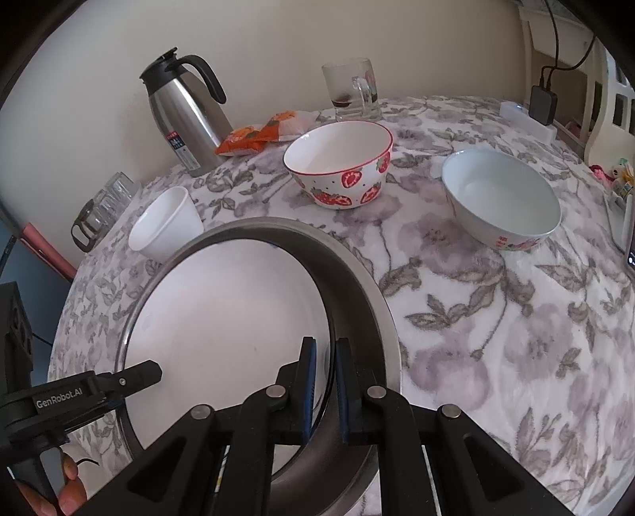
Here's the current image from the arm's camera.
camera depth of the surface at 113,293:
12.6in
depth at the surface at 372,230:
8.8in
depth of the surface at 154,426:
5.2in
the surface at 457,255 z-depth:
7.3in
farther item, the surface at 275,292 vs the surface at 152,213:
The surface at 152,213
the surface at 511,186 observed depth:
6.8in
the surface at 154,426 ↔ the surface at 457,255 distance:
11.4in
